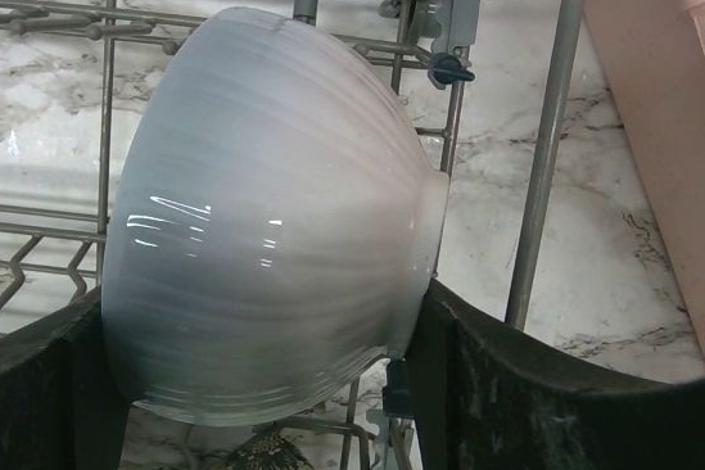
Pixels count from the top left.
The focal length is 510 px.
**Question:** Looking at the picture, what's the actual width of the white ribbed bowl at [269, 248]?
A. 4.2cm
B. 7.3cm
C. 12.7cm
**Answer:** B

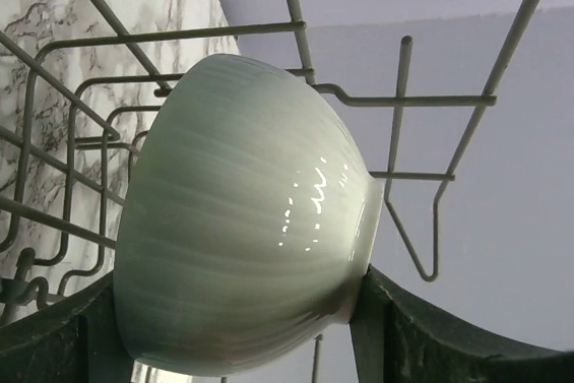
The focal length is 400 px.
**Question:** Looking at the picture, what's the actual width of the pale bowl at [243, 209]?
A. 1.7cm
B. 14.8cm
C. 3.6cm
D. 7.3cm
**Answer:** D

